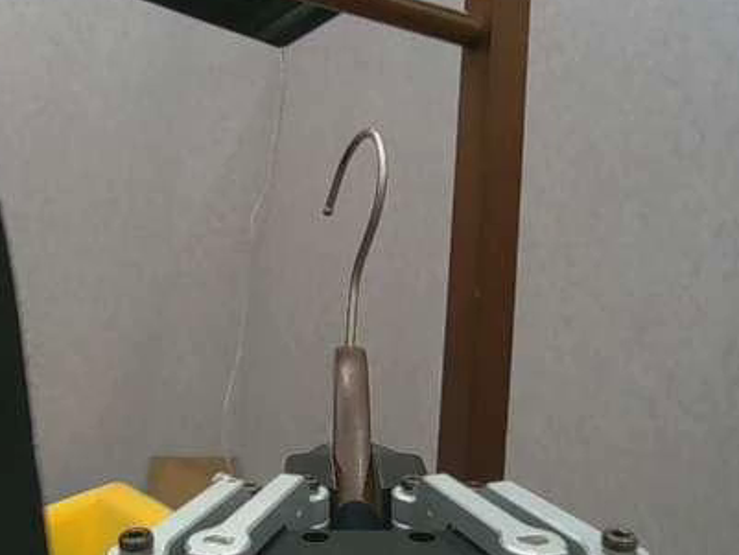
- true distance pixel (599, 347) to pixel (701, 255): 23 cm
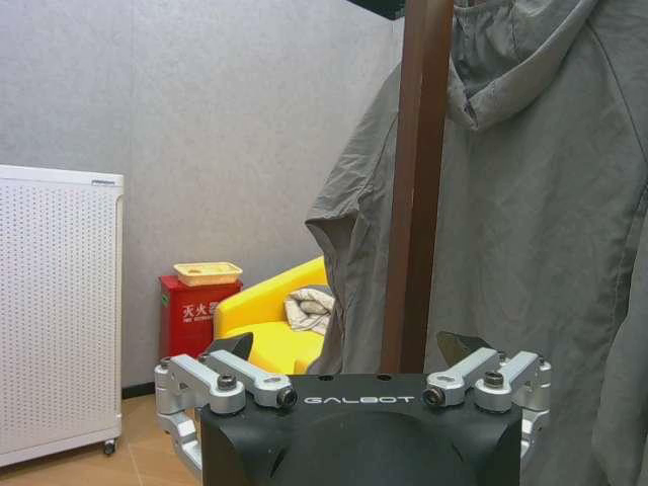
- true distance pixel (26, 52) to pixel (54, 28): 12 cm
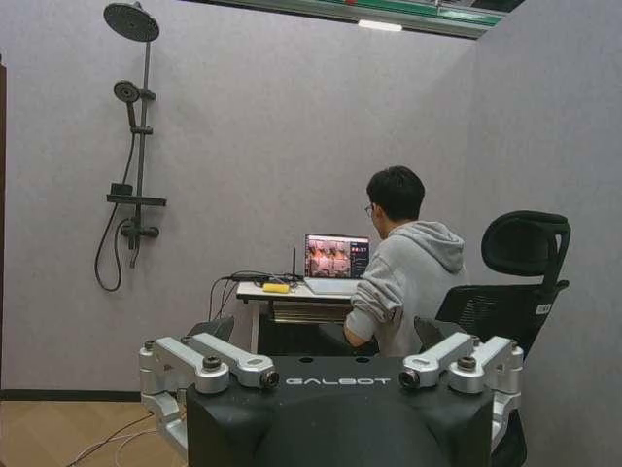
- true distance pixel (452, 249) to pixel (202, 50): 167 cm
